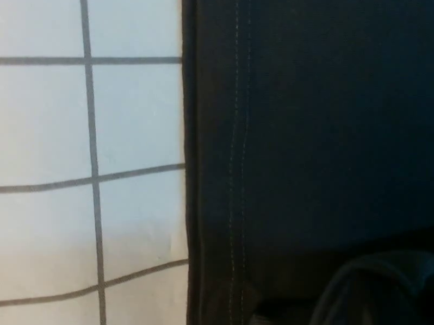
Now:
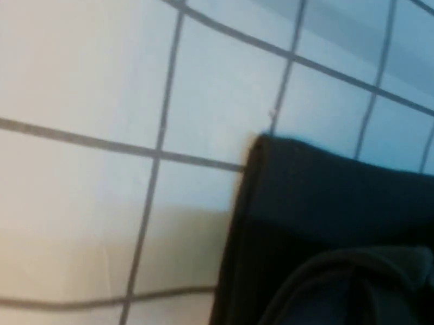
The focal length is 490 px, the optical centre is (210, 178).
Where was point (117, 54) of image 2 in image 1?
out of view
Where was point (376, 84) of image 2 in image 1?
out of view
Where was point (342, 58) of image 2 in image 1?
out of view
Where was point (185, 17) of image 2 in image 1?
out of view
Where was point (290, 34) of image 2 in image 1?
out of view
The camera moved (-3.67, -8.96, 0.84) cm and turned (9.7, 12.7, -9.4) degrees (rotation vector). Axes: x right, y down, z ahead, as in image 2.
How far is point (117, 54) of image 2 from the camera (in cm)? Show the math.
Same point in image 1: out of view, so can't triangulate
Depth ≈ 13.7 cm
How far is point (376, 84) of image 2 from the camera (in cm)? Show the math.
Same point in image 1: out of view, so can't triangulate
Depth ≈ 20.3 cm
